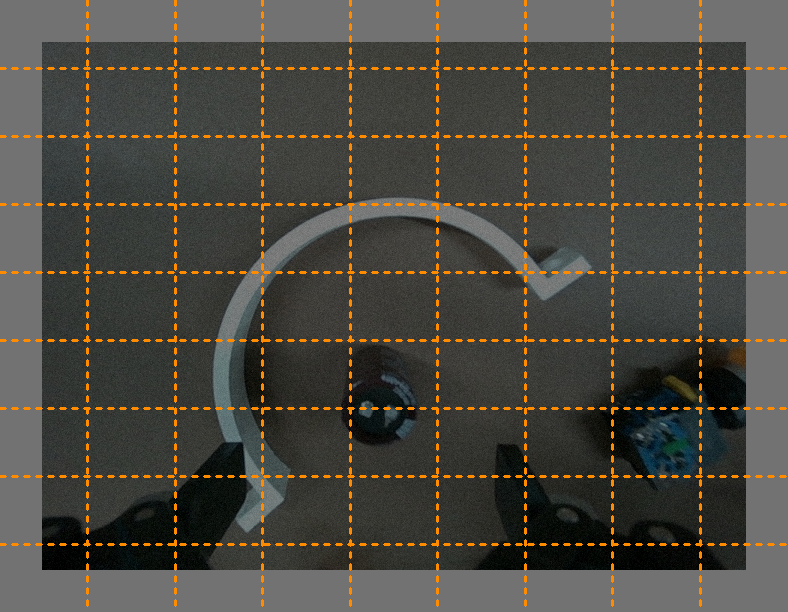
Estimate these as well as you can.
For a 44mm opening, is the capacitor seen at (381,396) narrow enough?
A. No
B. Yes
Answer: B. Yes
